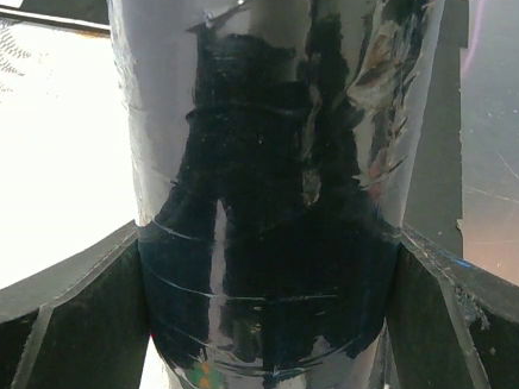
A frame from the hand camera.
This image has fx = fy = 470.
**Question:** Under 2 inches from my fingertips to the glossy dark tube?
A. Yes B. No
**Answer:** B. No

